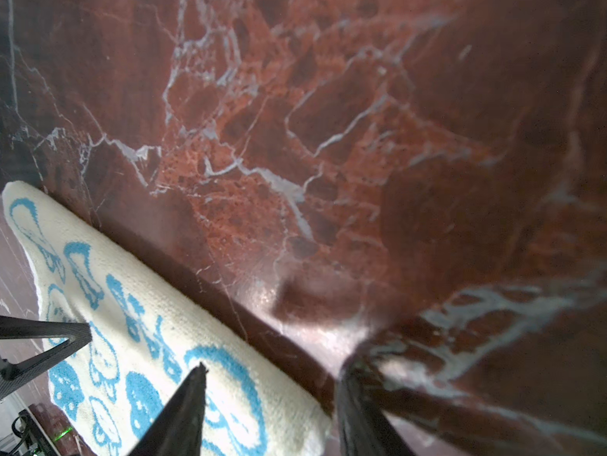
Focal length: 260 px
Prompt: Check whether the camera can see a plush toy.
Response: no

Prompt: distance camera pixel [89, 427]
Response: 9.0 inches

Prompt: Give the pixel coordinates of the towel. Write "NOT_FOUND" for anything that's not in the picture.
Response: [146, 325]

